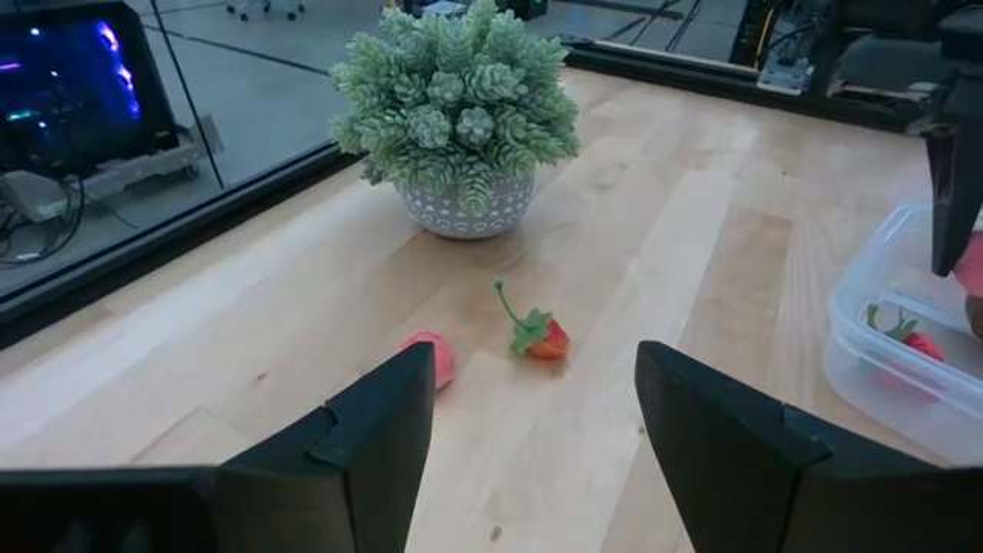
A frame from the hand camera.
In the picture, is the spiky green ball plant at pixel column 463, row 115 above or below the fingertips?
In the picture, the spiky green ball plant at pixel column 463, row 115 is above the fingertips.
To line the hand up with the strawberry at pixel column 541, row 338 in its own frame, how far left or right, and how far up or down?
To center the strawberry at pixel column 541, row 338 on the tool axis, the gripper moves 13 mm right and 60 mm down.
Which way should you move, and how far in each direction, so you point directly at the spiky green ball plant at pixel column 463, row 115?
Relative to where the gripper currently aims, the spiky green ball plant at pixel column 463, row 115 lies 28 mm left and 48 mm up.
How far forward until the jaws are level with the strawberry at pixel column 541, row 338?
Ignoring sideways offset, the strawberry at pixel column 541, row 338 is ahead of the fingertips along the tool axis by 134 mm.
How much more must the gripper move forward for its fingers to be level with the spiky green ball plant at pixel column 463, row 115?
Ignoring sideways offset, the spiky green ball plant at pixel column 463, row 115 is ahead of the fingertips along the tool axis by 182 mm.
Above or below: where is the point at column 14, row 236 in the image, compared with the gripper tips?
In the image, the point at column 14, row 236 is above the gripper tips.
